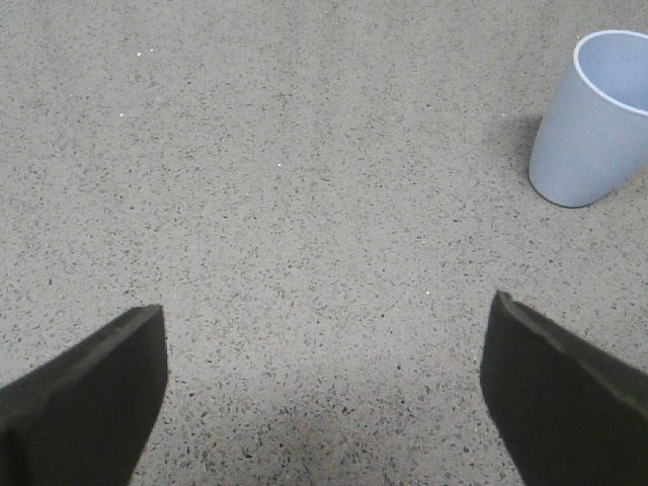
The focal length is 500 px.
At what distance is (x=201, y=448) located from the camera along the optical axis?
265mm

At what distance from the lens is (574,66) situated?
0.975 ft

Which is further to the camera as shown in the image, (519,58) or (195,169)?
(519,58)

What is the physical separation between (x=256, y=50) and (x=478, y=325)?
0.30 m

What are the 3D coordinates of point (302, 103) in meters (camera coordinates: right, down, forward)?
(-0.019, -0.097, 0.414)

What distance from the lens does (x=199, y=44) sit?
44.9cm

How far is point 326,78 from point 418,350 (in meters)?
0.25

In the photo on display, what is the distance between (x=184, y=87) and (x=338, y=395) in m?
0.28

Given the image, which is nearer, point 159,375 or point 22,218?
point 159,375

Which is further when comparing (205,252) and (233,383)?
(205,252)

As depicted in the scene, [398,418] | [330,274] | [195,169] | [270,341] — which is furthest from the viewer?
[195,169]

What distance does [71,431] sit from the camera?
0.238ft

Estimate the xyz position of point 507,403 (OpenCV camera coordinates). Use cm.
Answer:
(3.6, 3.6, 9.7)

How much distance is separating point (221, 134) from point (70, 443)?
336mm

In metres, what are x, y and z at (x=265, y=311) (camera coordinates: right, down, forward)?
(-0.037, 0.057, 0.309)

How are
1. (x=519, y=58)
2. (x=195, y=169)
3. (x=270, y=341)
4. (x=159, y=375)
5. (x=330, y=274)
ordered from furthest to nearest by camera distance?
(x=519, y=58) → (x=195, y=169) → (x=330, y=274) → (x=270, y=341) → (x=159, y=375)

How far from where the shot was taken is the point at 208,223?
0.34m

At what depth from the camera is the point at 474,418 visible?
0.28m

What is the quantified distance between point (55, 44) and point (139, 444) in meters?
0.45

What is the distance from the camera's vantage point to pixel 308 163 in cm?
37.8

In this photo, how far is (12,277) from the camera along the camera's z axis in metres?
0.31

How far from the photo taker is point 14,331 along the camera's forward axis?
29.4 cm

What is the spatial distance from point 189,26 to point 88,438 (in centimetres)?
44.8
